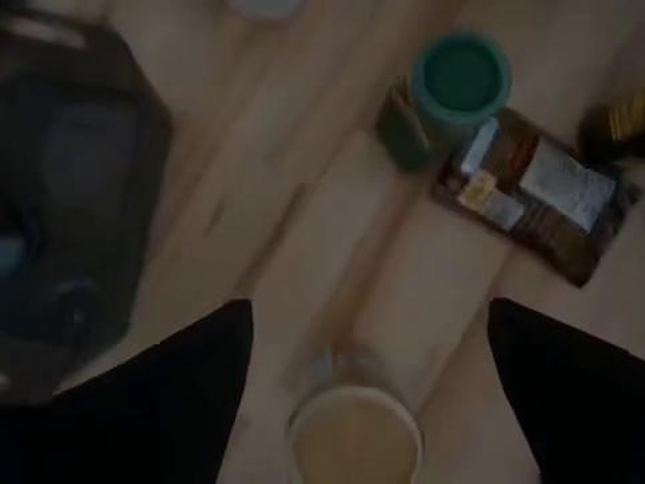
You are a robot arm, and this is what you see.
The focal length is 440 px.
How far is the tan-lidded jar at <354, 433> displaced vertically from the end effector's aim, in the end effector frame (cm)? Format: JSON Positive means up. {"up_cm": -7.9}
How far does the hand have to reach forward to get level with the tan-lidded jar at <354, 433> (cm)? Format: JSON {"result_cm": 4.6}
